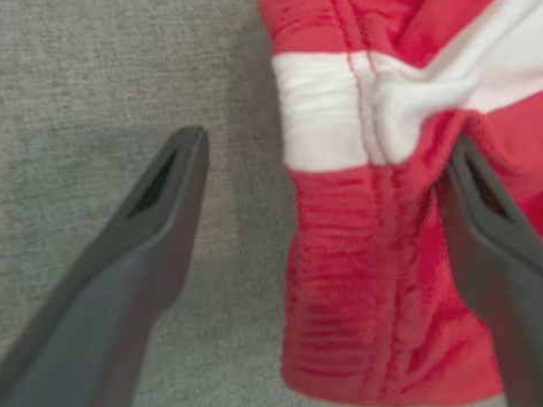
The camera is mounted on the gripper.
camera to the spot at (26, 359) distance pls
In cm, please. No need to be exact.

7 centimetres

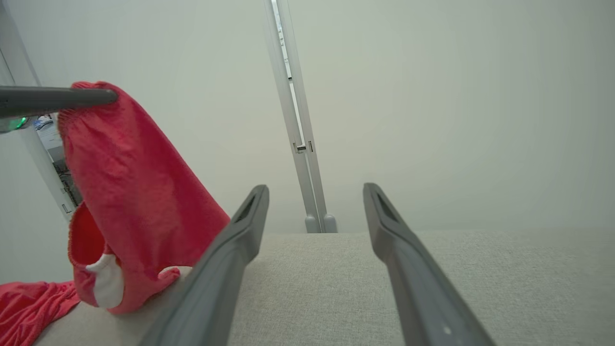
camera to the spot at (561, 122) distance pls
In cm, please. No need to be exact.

57 centimetres

